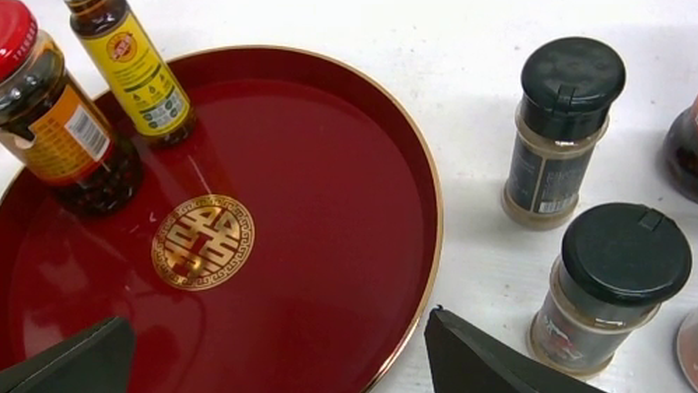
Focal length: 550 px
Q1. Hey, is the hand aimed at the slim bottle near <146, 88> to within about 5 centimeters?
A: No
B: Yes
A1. A

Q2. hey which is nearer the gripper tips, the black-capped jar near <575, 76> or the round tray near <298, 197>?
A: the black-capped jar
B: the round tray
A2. A

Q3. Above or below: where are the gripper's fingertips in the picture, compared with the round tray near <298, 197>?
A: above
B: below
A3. B

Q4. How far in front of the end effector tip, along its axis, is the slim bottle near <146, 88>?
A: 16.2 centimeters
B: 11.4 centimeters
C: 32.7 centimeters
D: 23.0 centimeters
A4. D

